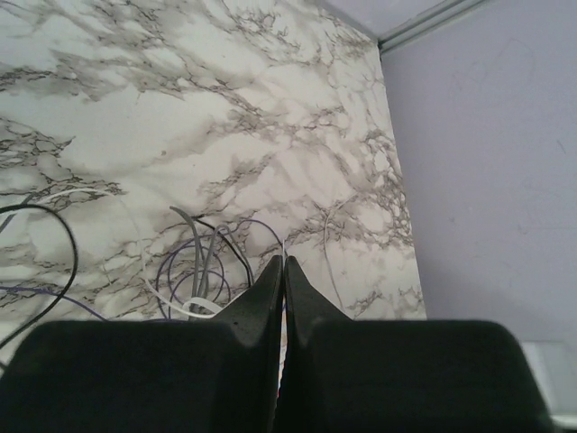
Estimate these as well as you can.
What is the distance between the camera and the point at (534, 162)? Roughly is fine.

It's about 63 cm away.

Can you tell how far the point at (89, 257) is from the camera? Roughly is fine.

The camera is 28 cm from the point at (89, 257).

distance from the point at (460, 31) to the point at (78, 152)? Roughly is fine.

About 74 cm apart.

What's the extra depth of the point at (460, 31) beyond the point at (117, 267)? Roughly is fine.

Approximately 41 cm.

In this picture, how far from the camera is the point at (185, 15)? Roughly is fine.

The camera is 38 cm from the point at (185, 15).

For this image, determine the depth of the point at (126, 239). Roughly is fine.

That's 30 cm.

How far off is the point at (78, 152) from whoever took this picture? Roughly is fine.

Maybe 28 cm.

